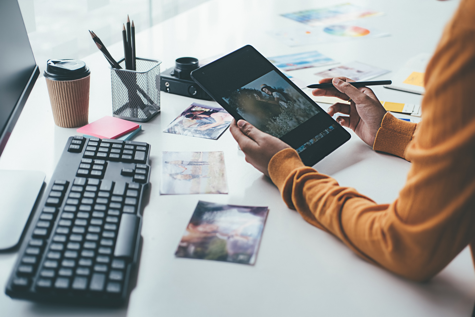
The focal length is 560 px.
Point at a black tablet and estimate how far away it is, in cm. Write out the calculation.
Position in the image: (271, 103)
Opposite edges: (208, 63), (337, 147)
Span in pixels = √((337 − 208)² + (147 − 63)²) = 154 px
Actual span ≈ 23.5 cm
Depth = focal length × actual span ÷ span in pixels = 560 × 23.5 ÷ 154 = 85.5 cm
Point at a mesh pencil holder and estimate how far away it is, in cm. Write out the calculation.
Position in the image: (136, 90)
Opposite edges: (130, 120), (142, 58)
Span in pixels = √((142 − 130)² + (120 − 58)²) = 63 px
Actual span ≈ 10.6 cm
Depth = focal length × actual span ÷ span in pixels = 560 × 10.6 ÷ 63 = 94.2 cm
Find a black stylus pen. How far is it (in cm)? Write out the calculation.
Position in the image: (354, 84)
Opposite edges: (307, 86), (391, 82)
Span in pixels = √((391 − 307)² + (86 − 82)²) = 84 px
Actual span ≈ 14.3 cm
Depth = focal length × actual span ÷ span in pixels = 560 × 14.3 ÷ 84 = 95.3 cm
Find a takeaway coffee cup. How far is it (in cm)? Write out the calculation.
Position in the image: (68, 92)
Opposite edges: (64, 59), (73, 127)
Span in pixels = √((73 − 64)² + (127 − 59)²) = 69 px
Actual span ≈ 10.9 cm
Depth = focal length × actual span ÷ span in pixels = 560 × 10.9 ÷ 69 = 88.5 cm
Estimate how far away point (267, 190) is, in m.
0.80
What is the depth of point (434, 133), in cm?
61.9
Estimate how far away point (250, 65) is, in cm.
88.5
